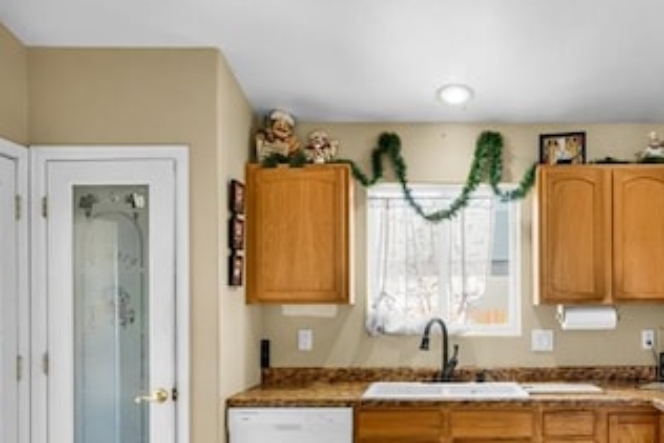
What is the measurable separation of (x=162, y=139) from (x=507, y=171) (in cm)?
200

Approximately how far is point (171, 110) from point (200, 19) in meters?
0.47

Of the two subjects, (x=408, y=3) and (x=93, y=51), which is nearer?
(x=408, y=3)

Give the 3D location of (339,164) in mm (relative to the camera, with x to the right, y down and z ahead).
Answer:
(76, -316, 3469)

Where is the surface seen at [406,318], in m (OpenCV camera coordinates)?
(0.49, 0.63, 3.58)

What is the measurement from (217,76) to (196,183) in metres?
0.56

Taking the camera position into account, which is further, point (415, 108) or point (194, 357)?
point (415, 108)

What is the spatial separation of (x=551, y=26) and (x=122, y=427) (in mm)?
2949

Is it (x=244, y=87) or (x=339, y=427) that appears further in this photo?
(x=244, y=87)

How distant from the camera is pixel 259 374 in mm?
3596

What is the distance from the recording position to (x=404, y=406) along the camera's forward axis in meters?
2.88

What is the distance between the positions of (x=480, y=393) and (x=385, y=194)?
1427 millimetres

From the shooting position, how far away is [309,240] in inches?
134

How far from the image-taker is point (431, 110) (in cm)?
356

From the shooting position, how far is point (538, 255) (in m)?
3.23

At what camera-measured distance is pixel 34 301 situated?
3.16 m

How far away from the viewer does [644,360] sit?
3.23 metres

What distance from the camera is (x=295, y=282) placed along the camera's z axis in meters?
3.40

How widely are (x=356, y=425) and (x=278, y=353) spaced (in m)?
0.91

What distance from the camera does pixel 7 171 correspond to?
3.15m

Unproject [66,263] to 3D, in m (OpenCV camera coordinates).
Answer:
(-1.28, 0.24, 3.18)
